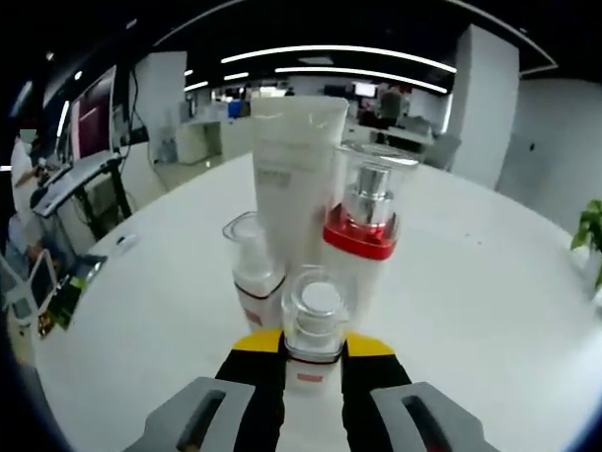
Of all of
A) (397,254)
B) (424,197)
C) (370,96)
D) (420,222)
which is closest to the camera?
(397,254)

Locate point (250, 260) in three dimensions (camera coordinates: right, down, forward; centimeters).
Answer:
(-2.9, 1.9, 11.4)

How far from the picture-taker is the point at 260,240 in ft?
0.371

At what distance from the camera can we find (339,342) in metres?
0.083

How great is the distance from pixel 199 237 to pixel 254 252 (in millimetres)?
232

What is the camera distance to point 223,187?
0.469 meters

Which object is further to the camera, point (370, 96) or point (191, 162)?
point (370, 96)

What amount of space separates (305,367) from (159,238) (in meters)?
0.326

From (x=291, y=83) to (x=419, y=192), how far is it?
196.15 inches

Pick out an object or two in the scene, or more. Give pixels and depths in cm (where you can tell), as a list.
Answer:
- red-collared pump bottle (364, 237): 9.4 cm
- small clear-capped bottle (251, 269)
- tall white tube (294, 183): 10.7 cm
- potted plant (600, 237)

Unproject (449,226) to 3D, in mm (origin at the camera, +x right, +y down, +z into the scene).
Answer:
(310, -3, 358)

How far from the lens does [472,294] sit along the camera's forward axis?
208 mm

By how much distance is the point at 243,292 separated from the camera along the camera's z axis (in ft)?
0.407

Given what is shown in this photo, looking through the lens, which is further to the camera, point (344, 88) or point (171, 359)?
point (344, 88)

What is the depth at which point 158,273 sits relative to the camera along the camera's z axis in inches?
9.14

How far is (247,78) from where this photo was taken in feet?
12.806

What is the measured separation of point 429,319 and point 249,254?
0.683ft

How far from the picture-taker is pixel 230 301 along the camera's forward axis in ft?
0.685
